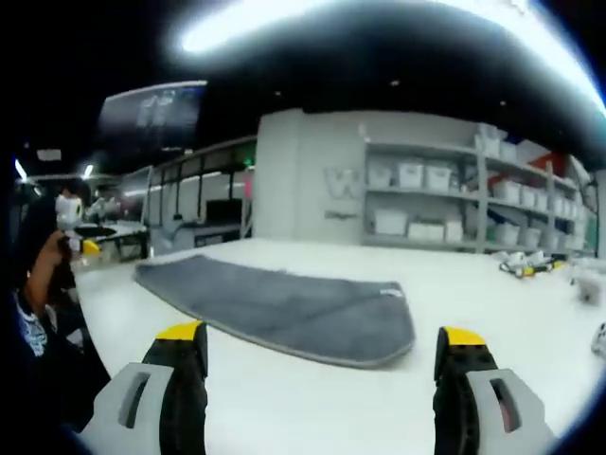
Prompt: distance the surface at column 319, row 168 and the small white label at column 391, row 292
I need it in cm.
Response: 267.3 centimeters

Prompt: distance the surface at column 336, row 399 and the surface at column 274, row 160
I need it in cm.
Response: 309.3 centimeters

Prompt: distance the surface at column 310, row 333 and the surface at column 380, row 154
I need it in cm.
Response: 277.1 centimeters

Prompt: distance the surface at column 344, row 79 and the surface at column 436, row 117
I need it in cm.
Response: 152.5 centimeters

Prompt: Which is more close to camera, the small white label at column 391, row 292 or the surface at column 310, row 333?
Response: the surface at column 310, row 333

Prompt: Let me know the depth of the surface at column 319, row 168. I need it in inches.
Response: 112.4 inches

